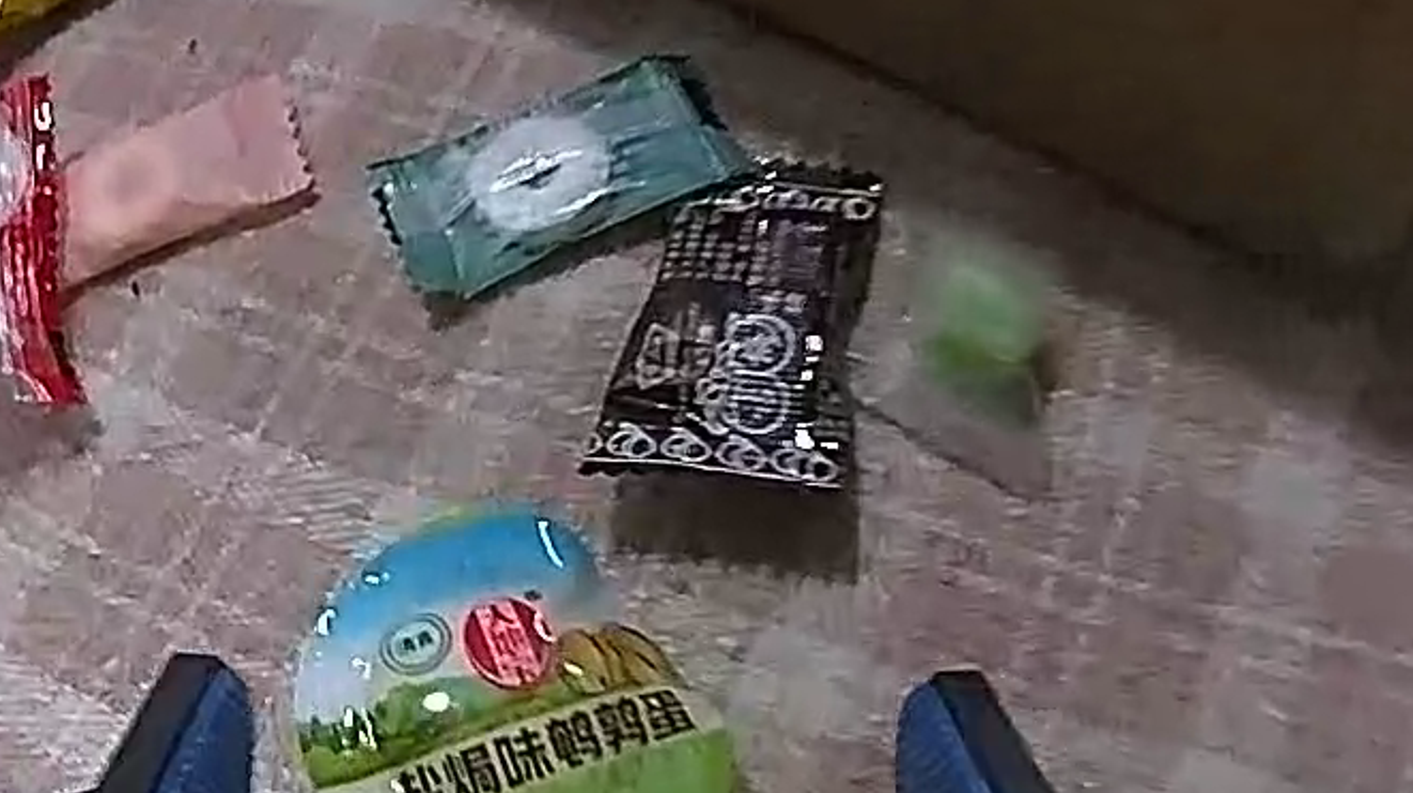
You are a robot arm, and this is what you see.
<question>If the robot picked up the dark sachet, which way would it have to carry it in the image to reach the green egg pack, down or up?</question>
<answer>down</answer>
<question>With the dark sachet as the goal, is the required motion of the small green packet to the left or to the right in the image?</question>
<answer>left</answer>
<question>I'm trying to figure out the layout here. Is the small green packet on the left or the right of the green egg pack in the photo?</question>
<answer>right</answer>
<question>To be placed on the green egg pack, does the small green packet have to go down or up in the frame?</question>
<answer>down</answer>
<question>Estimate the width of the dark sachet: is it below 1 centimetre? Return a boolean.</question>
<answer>false</answer>
